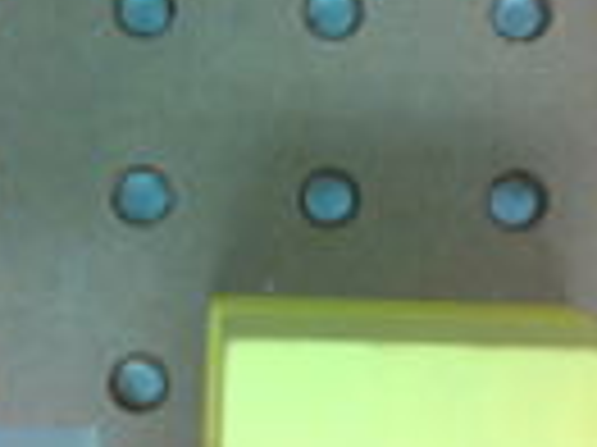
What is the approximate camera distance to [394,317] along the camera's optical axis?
0.179 m

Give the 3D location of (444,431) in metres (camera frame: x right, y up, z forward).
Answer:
(0.016, -0.023, 0.163)

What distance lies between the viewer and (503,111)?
19.1cm

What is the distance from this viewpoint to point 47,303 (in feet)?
0.612

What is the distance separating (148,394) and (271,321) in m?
0.028

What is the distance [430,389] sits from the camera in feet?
0.533

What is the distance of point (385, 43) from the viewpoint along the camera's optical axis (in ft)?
0.618

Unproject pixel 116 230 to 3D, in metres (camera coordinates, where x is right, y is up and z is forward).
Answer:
(-0.024, -0.001, 0.187)

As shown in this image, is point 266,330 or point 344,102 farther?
point 344,102

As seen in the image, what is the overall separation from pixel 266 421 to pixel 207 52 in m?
0.052

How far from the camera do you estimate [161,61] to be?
0.607 feet

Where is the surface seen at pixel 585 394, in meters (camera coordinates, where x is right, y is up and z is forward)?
(0.032, -0.019, 0.164)

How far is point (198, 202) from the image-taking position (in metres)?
0.188

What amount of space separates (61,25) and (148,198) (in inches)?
1.03

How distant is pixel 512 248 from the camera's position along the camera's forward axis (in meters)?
0.193

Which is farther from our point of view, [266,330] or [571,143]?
[571,143]

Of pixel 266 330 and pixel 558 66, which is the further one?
pixel 558 66

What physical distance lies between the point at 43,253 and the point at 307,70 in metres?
0.043

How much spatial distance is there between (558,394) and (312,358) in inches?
1.10

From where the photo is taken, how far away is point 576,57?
7.54 inches

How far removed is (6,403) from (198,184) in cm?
3.9
